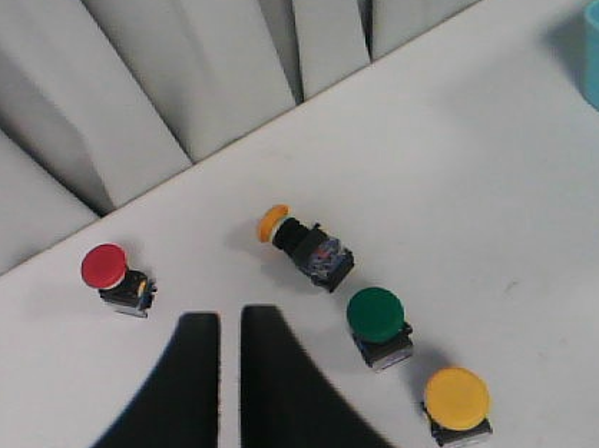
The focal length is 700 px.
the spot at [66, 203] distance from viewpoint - 63.2 centimetres
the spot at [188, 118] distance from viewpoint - 63.7 centimetres
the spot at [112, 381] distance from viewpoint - 59.4 centimetres
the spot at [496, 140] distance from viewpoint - 62.2 centimetres
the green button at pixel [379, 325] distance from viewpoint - 48.7 centimetres
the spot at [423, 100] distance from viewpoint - 65.8 centimetres
